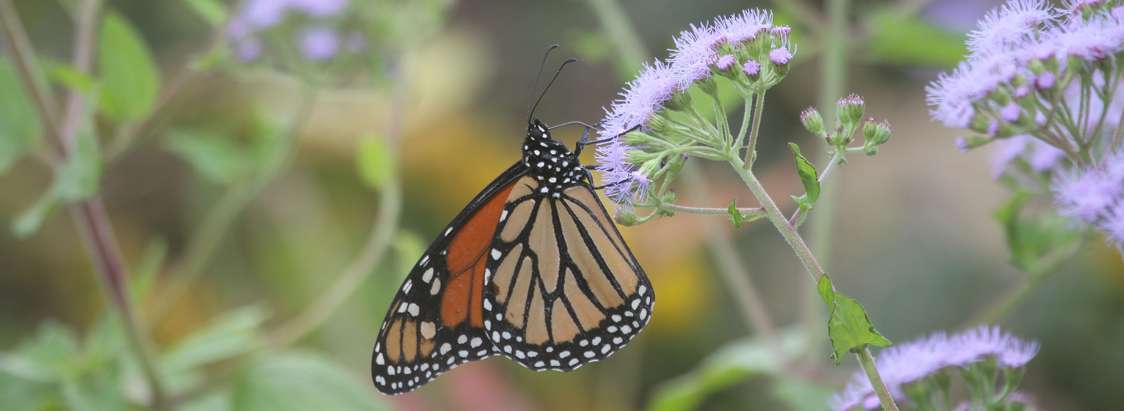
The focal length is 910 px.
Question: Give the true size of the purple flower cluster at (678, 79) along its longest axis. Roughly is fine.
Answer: approximately 41 millimetres

